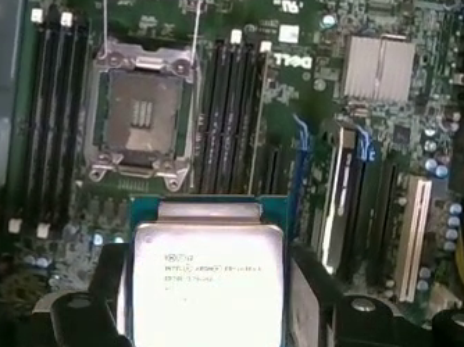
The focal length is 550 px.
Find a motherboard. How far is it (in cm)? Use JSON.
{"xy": [207, 56], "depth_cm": 38.5}
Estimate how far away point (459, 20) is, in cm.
37.7
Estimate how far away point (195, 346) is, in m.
0.155
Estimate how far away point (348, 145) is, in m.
0.318
